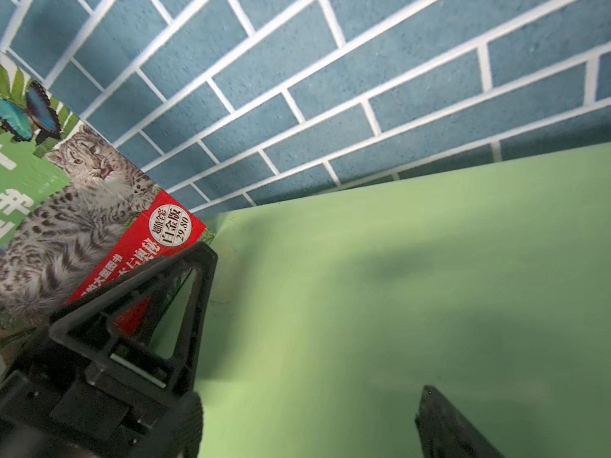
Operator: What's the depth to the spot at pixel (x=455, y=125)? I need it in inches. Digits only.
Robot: 10.5
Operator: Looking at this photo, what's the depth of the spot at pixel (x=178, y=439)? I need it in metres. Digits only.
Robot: 0.075
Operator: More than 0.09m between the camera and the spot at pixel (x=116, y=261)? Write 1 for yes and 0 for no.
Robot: 1
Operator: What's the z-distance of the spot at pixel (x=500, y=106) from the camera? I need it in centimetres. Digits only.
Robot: 24.6
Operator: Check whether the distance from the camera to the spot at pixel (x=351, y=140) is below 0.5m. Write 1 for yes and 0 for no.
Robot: 1
